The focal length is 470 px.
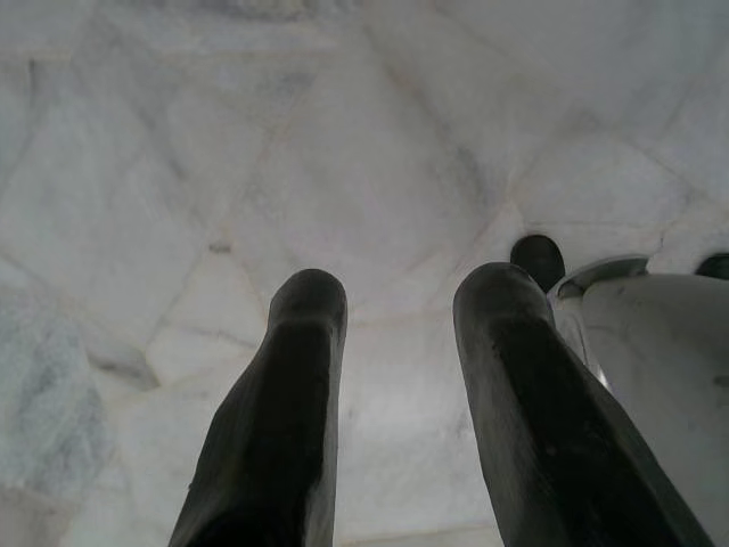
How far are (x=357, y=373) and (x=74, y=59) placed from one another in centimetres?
55.9

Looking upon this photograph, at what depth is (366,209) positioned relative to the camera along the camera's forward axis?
22.68 inches

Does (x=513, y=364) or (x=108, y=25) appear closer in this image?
(x=513, y=364)

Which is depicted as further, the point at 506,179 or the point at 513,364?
the point at 506,179

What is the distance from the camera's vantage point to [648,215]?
21.25 inches

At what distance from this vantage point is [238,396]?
67mm

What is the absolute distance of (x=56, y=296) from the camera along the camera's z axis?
0.643 meters

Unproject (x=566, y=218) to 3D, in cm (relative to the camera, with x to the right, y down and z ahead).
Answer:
(23.5, -6.5, 55.0)

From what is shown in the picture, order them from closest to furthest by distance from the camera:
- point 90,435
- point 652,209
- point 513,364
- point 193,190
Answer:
point 513,364
point 652,209
point 193,190
point 90,435

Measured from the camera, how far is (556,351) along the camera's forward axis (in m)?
0.069

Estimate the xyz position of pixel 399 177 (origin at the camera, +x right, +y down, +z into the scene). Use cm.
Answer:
(3.8, -11.7, 56.7)

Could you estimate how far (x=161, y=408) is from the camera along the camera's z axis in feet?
2.104

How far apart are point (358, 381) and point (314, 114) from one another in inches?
13.44

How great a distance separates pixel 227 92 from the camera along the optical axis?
0.579 meters

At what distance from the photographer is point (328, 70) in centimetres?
56.3

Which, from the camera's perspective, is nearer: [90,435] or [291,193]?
[291,193]

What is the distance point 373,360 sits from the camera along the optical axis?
0.600 metres

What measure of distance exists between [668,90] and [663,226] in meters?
0.154

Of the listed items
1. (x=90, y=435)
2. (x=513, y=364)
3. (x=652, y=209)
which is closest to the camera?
(x=513, y=364)

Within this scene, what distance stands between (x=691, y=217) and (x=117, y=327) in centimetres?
74.1

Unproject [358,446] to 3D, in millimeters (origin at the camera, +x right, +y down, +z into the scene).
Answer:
(-13, 231, 617)

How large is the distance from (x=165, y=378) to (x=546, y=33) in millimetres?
652

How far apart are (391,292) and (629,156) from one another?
32.1 cm
